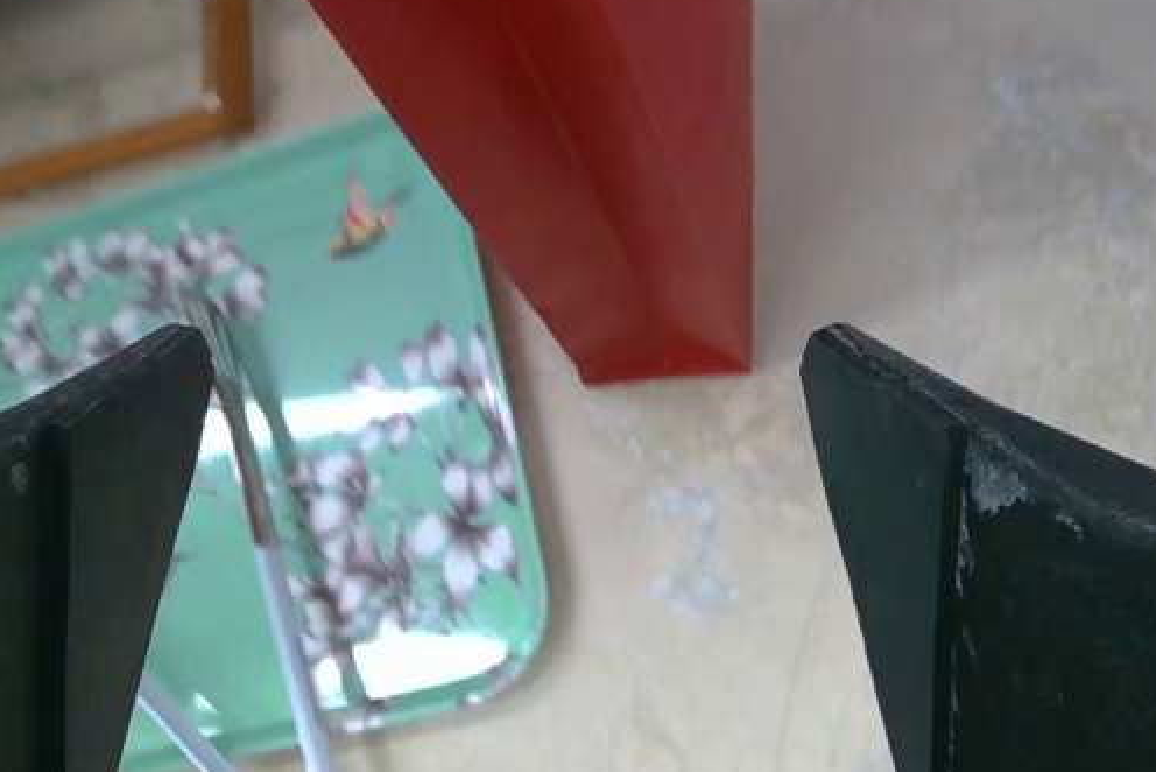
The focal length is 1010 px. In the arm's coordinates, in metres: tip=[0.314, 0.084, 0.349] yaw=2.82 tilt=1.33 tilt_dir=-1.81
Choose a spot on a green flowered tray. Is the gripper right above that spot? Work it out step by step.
Green flowered tray: pixel (313, 227)
Where the gripper would land: (744, 570)
Gap right in the image ≈ -0.218 m
Gap up in the image ≈ 0.188 m
Image right, in the arm's axes = (cos(yaw), sin(yaw)) = (cos(2.82), sin(2.82)) = (-0.949, 0.316)
Image up, in the arm's axes = (-sin(yaw), cos(yaw)) = (-0.316, -0.949)
Move = gap right * image right + gap up * image up = -0.218 * (-0.949, 0.316) + 0.188 * (-0.316, -0.949) = (0.147, -0.247) m
New position = tip + move = (0.314, 0.084) + (0.147, -0.247) = (0.461, -0.163) m
Distance to move = sqrt(0.147^2 + (-0.247)^2) = 0.287 m
Lined up (within 0.02 m)? 0.287 >= 0.02, so no
